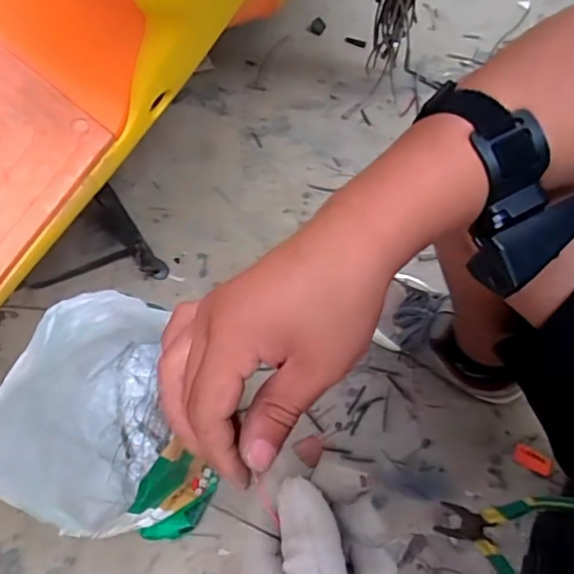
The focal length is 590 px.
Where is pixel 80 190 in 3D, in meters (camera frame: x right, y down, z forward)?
(-0.239, -0.112, 0.684)

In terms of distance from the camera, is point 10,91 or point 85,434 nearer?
point 10,91

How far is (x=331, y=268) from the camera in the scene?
26.7 cm

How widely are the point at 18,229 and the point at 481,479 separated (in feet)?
2.119

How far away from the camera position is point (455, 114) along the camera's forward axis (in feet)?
0.990

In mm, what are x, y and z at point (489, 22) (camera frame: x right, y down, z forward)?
(363, -474, 1054)

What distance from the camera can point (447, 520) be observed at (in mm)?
745

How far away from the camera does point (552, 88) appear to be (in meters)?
0.299

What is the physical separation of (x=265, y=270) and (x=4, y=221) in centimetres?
48.5

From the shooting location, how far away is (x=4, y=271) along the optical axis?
648 mm

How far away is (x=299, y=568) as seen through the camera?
239 millimetres

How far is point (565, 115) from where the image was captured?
30.0 cm

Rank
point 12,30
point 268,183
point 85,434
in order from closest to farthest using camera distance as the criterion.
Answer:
point 12,30 → point 85,434 → point 268,183

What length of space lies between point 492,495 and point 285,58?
30.85 inches

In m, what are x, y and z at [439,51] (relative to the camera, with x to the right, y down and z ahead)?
(0.270, -0.417, 1.043)

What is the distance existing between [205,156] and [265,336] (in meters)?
0.764

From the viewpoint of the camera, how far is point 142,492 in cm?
54.1

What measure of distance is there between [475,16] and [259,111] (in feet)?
1.421

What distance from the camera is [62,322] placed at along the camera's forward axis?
634 mm

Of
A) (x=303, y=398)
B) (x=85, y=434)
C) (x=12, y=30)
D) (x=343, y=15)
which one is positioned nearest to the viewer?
(x=303, y=398)

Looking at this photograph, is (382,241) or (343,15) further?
(343,15)

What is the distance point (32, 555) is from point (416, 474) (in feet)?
1.651

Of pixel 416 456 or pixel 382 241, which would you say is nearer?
pixel 382 241
